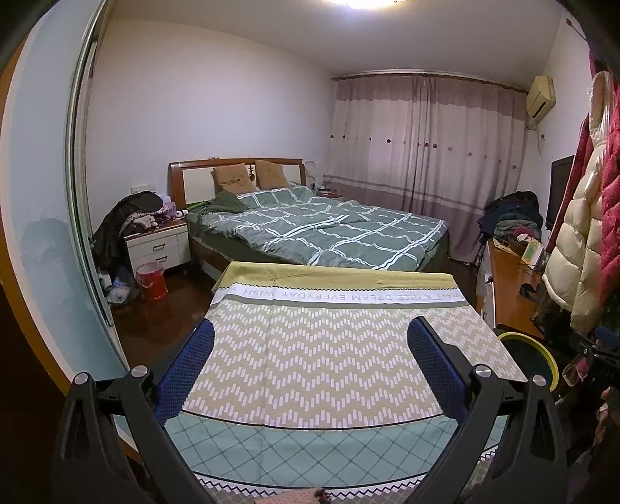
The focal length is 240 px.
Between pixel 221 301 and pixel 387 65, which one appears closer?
pixel 221 301

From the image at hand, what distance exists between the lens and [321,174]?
367.7cm

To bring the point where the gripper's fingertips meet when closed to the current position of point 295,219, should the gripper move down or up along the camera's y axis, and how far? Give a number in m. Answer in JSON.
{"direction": "up", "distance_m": 0.314}

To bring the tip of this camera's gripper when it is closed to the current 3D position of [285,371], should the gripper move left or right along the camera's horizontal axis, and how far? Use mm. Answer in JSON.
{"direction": "left", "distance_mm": 34}

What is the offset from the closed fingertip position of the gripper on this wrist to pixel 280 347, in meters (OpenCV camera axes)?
(-0.045, 0.117, 0.245)

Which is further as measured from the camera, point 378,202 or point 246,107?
point 378,202

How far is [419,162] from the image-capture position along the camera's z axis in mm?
2819

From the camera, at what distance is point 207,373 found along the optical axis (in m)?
0.304

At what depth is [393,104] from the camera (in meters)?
2.773

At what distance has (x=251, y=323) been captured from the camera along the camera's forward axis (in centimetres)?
43.0

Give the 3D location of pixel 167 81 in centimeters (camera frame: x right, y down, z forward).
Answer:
(-138.0, -172.0, 156.5)

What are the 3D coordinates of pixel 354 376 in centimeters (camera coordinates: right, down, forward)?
(7.1, 18.2, 32.5)

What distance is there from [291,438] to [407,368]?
21.5 cm

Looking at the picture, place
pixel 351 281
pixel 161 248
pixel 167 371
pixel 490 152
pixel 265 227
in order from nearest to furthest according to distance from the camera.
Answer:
pixel 167 371 → pixel 351 281 → pixel 265 227 → pixel 161 248 → pixel 490 152

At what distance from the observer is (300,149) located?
126.01 inches

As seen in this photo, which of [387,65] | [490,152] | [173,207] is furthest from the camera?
[387,65]

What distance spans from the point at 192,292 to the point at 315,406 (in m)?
1.780

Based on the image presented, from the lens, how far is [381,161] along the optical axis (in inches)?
124.14

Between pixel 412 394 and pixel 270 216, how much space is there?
1.711 metres

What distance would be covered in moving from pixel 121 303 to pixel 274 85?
9.848 feet

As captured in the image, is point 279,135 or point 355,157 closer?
point 279,135

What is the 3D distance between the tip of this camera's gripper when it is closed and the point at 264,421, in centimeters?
21.4

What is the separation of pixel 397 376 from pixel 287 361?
6.91 inches

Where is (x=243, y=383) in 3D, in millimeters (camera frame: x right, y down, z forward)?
(-92, 182, 299)

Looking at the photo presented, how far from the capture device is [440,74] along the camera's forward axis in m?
2.136

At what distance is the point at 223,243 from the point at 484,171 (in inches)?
120.88

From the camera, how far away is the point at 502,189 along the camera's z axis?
221.1cm
